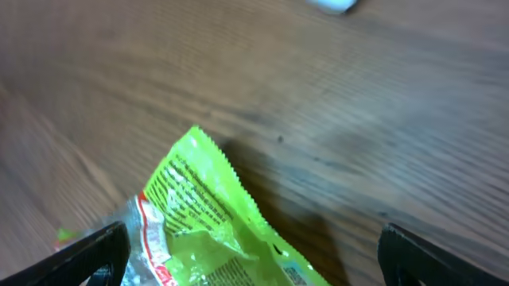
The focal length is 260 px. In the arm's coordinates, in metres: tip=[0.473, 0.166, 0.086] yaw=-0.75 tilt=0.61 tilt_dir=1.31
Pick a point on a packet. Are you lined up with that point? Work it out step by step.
Packet: at (195, 218)
Going straight down, the gripper lands at: (292, 205)
Error right in the image ≈ -0.055 m
Error up in the image ≈ -0.006 m
Image right, in the arm's axes = (cos(yaw), sin(yaw)) = (cos(-0.75), sin(-0.75)) = (0.732, -0.682)
Image up, in the arm's axes = (-sin(yaw), cos(yaw)) = (0.682, 0.732)
Move = error right × image right + error up × image up = -0.055 × (0.732, -0.682) + (-0.006) × (0.682, 0.732) = (-0.044, 0.033) m
New position = tip + move = (0.473, 0.166) + (-0.044, 0.033) = (0.429, 0.199) m
Length of the move = √((-0.044)² + 0.033²) = 0.055 m
Lined up (within 0.02 m)? 0.055 ≥ 0.02, so no
